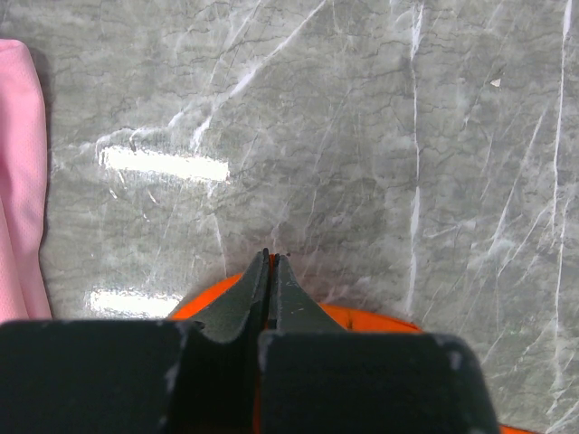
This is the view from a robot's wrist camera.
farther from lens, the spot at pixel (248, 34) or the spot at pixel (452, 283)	spot at pixel (452, 283)
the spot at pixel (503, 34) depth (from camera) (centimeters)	21.8
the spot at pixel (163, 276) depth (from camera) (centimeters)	21.7
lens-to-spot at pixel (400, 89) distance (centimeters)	21.6
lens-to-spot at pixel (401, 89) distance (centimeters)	21.6
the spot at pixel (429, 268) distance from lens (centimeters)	23.4
